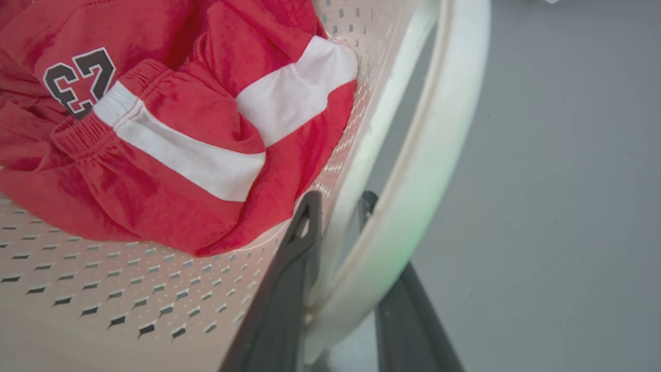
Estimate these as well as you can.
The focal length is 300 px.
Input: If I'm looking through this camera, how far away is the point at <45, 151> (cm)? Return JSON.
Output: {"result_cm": 17.6}
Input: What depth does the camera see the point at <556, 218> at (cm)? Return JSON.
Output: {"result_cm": 24.4}
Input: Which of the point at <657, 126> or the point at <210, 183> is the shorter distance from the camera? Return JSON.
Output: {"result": "point at <210, 183>"}
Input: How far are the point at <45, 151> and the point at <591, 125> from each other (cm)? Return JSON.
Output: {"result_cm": 40.3}
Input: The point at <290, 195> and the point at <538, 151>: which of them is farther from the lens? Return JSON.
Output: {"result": "point at <538, 151>"}
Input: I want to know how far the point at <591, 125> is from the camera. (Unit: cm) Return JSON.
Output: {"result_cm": 24.5}
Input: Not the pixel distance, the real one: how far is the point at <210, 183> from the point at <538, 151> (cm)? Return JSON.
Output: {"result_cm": 25.5}
